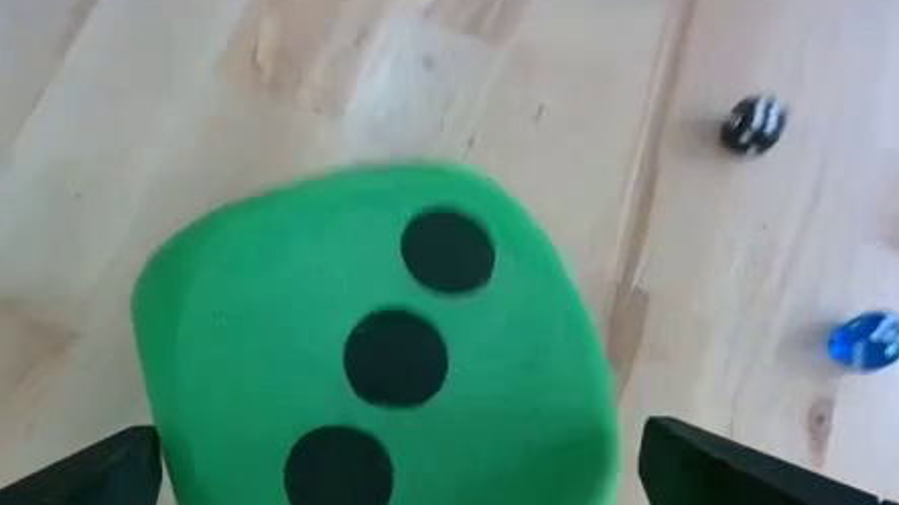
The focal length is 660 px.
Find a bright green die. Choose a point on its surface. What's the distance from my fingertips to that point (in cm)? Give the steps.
Where the fingertips would meet: at (417, 459), depth ≈ 10.9 cm
Bright green die: at (378, 400), depth ≈ 10.8 cm
Forward = object depth − fingertip depth = 10.8 − 10.9 = -0.1 cm
Right of the fingertips ≈ -0.6 cm
Down from the fingertips ≈ -1.0 cm
Total distance = √(forward² + right² + down²) = √((-0.1)² + (-0.6)² + (-1.0)²) = 1.2 cm
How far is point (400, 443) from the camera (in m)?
0.107
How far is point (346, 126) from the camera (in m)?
0.209
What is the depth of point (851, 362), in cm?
20.4
